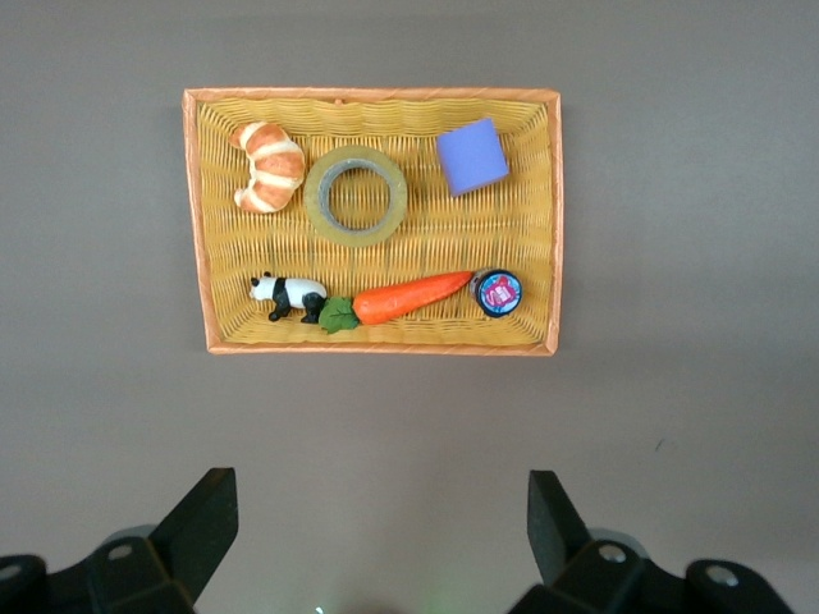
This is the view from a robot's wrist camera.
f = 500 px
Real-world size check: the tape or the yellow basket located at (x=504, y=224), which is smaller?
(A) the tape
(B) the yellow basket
(A) the tape
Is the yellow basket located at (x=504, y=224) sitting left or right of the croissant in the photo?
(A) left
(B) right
(B) right
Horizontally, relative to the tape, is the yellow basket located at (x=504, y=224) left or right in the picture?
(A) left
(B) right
(B) right
